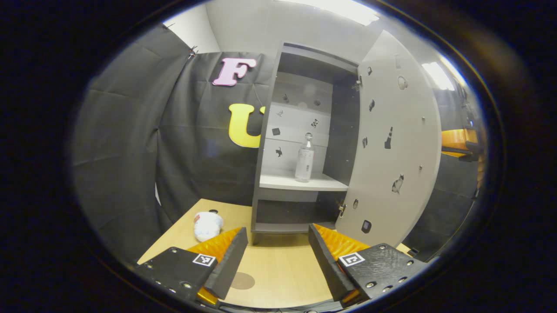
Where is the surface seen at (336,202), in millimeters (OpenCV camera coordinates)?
(265, 222, 557)

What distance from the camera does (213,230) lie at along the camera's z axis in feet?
1.50

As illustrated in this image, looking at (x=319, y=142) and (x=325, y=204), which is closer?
(x=325, y=204)

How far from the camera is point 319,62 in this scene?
1.467 ft

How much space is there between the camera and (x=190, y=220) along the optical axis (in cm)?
57.4

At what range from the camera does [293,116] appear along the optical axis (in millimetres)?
708

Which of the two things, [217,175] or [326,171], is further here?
[217,175]

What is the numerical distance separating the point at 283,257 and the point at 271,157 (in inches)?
21.78

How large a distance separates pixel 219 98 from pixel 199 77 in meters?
0.30

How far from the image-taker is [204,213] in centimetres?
51.1

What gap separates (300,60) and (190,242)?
1.03m

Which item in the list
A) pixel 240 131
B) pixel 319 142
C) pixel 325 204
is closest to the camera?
pixel 325 204

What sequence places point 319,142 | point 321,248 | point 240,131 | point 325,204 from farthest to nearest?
point 240,131, point 319,142, point 325,204, point 321,248

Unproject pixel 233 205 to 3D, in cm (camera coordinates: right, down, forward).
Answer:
(-29.5, 35.8, 85.4)

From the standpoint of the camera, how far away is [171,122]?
28.37 inches

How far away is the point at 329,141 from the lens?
2.395 feet

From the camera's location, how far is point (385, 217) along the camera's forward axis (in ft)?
0.88

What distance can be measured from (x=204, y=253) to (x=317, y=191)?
0.76m

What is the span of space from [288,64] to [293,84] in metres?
0.16

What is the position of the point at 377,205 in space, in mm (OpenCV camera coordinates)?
(301, 161, 317)

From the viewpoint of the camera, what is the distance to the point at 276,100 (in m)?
0.68

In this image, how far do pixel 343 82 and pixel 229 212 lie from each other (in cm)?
106.6

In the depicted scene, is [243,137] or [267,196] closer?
[267,196]
